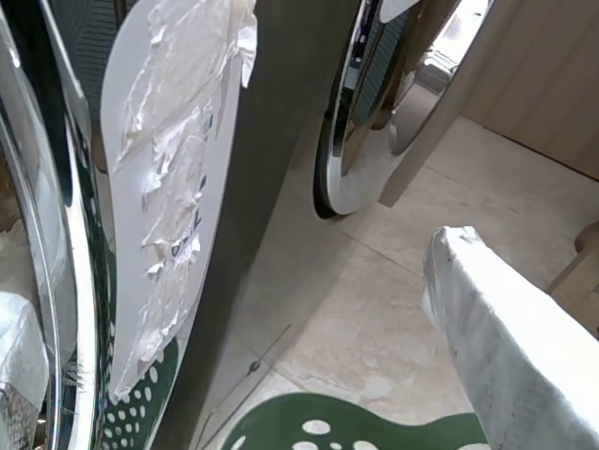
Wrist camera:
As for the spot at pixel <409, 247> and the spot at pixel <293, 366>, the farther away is the spot at pixel <409, 247>.
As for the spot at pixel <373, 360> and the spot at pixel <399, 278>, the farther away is the spot at pixel <399, 278>.
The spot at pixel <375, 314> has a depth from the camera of 970 millimeters.
